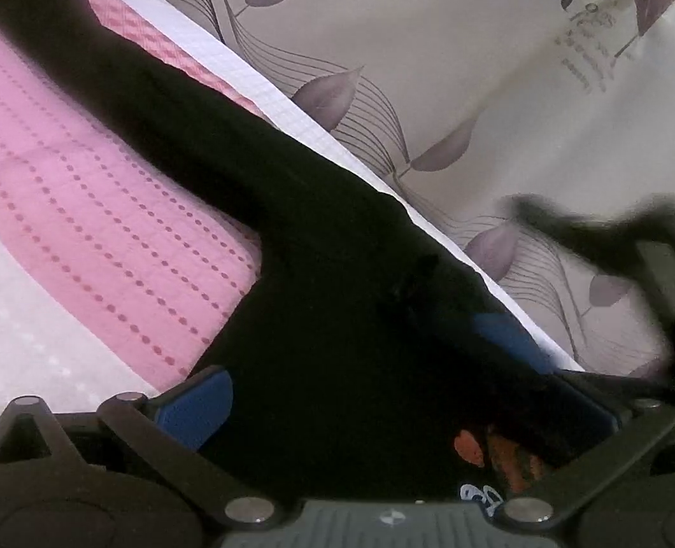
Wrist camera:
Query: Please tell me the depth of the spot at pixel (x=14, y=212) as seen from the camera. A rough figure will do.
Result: ~7 inches
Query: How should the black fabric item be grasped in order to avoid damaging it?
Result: Grip it gently by an edge or a sleeve and lift it slowly without pulling hard.
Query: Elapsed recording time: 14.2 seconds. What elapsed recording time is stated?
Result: 14.2 seconds
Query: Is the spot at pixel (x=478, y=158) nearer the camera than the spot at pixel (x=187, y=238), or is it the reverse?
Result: the spot at pixel (x=187, y=238)
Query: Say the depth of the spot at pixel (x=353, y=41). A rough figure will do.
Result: ~18 inches
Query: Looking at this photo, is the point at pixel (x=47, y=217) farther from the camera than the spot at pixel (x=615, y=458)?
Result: yes
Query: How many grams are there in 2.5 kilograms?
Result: 2,500 grams
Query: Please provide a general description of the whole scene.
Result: A black garment with a small printed design lies across pink and white patterned fabric. A beige surface with a leaf pattern is visible at the upper right. Dark gripper parts with blue pads appear along the bottom, and a blurred dark object is at the right.
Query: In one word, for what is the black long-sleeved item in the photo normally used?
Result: Wearing
